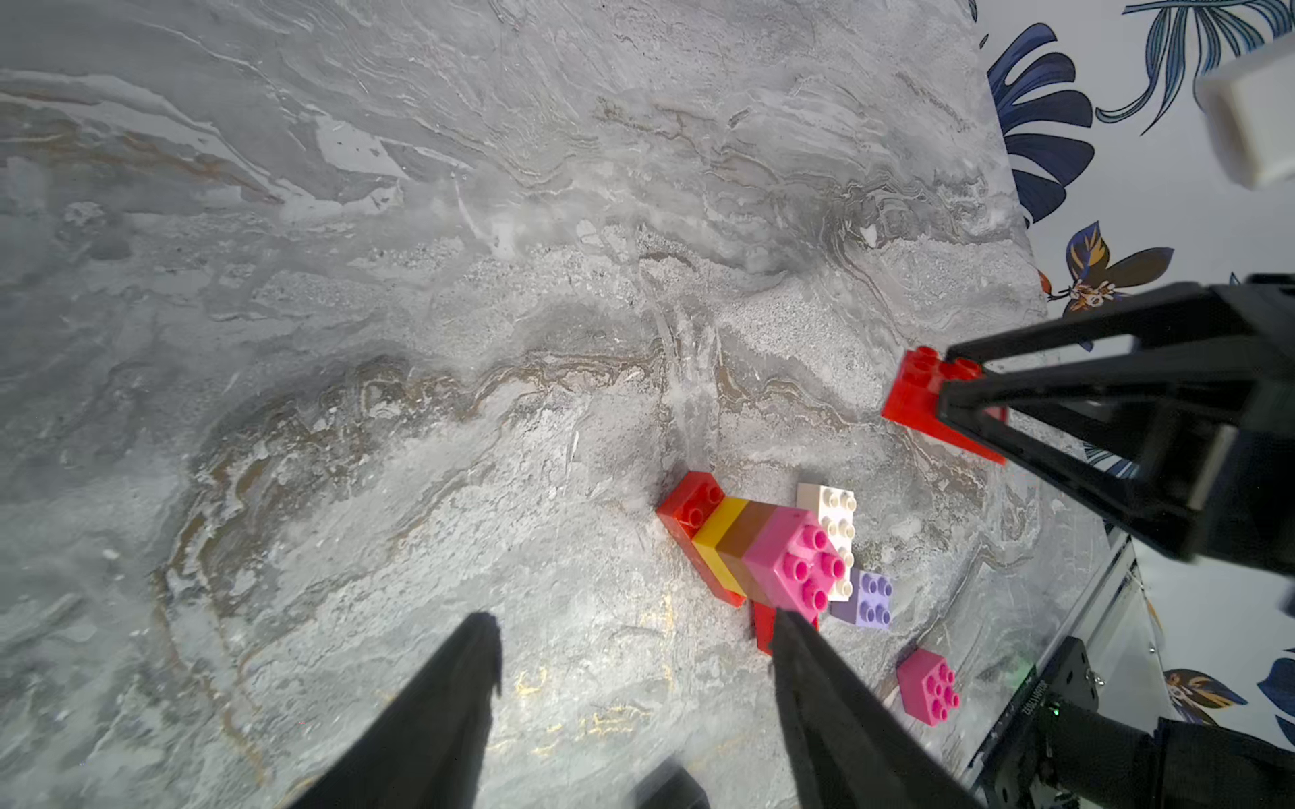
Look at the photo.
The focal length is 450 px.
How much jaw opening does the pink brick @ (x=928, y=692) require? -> Roughly 3.9 cm.
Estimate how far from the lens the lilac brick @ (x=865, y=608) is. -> Around 28.8 cm.
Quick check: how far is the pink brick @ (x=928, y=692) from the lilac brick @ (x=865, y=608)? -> About 9.2 cm apart.
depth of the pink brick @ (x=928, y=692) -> Around 31.4 cm.
